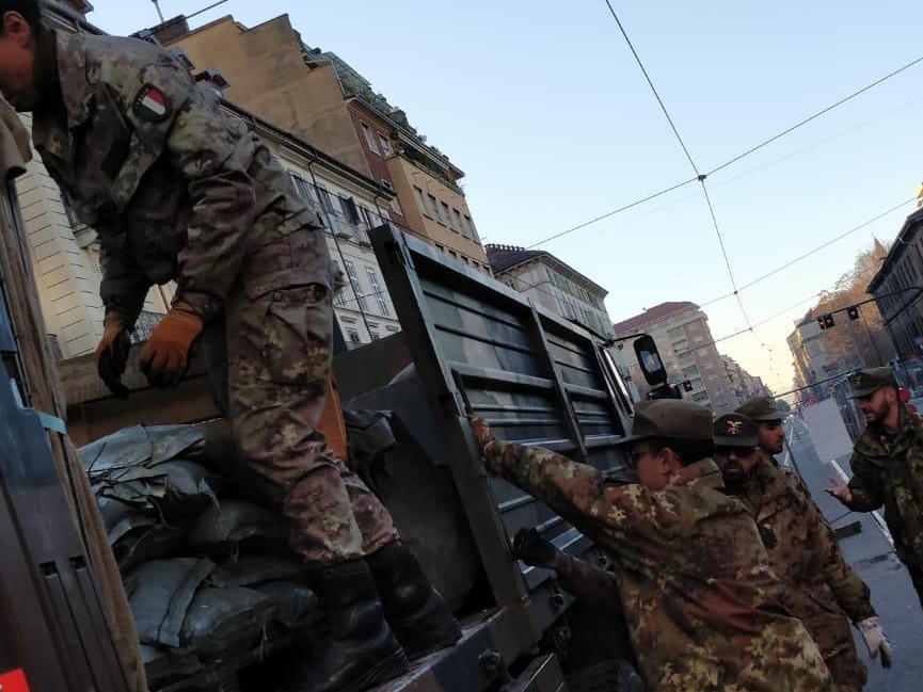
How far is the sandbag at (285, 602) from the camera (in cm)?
262.3
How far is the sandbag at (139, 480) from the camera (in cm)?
282.4
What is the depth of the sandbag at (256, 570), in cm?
268.9
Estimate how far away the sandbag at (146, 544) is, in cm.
262.9
